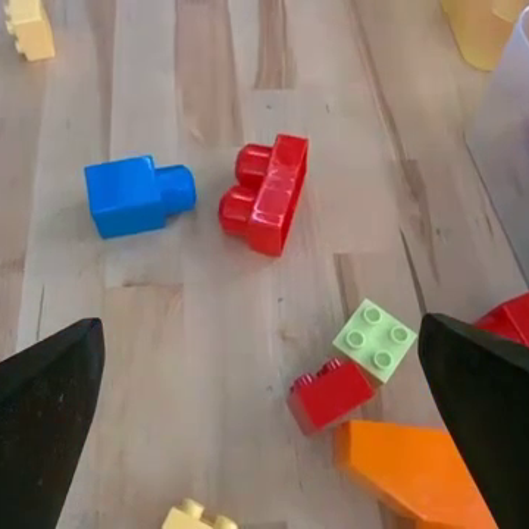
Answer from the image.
**Question:** Robot, how far forward along the gripper's axis is the red two-stud block at [519, 321] from your fingertips (centimetres)?
**Answer:** 11.2

**Question:** How far away from the viewer does the green block at [375, 338] sit (centimetres)?
**Answer:** 23.8

**Question:** If I wanted my jaws lined up with the green block at [375, 338], how far would I slide sideways (centimetres)? Use signs: + is right.
**Answer:** 6.2

**Question:** I'm aiming for the red two-stud block at [519, 321]: left or right from here?
**Answer:** right

